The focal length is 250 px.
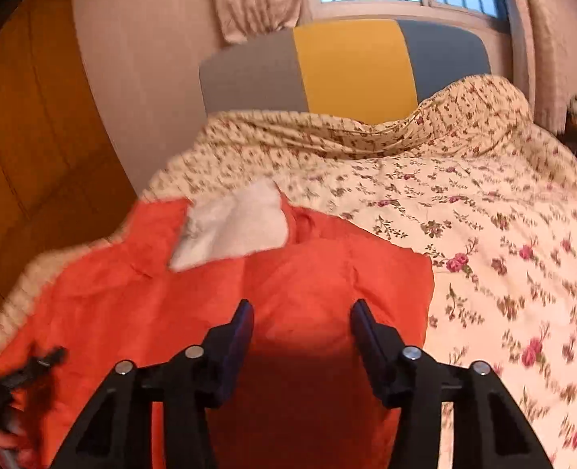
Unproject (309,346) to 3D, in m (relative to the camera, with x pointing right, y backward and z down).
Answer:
(0.010, -0.111, 0.054)

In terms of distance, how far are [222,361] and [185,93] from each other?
135.9cm

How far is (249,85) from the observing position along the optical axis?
74.8cm

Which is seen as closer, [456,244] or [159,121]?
[456,244]

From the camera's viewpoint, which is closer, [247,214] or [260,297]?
[260,297]

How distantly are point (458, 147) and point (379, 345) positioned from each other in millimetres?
842

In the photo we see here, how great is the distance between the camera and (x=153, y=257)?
0.834 ft

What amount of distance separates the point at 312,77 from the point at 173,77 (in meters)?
0.80

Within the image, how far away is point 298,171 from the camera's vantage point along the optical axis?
0.53 meters

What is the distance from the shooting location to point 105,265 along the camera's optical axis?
28.1 centimetres

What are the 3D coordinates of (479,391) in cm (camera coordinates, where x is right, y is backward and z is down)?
(5.8, -4.7, 4.8)

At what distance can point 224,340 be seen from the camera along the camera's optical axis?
0.09 metres

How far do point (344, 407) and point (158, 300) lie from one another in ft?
0.50

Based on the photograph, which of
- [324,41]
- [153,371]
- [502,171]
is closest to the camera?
[153,371]

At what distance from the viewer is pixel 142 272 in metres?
0.26

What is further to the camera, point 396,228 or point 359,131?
point 359,131

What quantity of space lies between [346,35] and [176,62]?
86.0 cm

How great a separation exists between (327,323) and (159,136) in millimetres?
1505

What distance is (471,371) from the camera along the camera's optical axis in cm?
5.7

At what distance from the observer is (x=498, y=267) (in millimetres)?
177

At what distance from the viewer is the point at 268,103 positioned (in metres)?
0.77

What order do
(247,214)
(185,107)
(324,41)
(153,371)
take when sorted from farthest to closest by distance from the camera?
(185,107) > (324,41) > (247,214) > (153,371)

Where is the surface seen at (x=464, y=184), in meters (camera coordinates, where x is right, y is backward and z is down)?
(0.340, -0.386, -0.101)
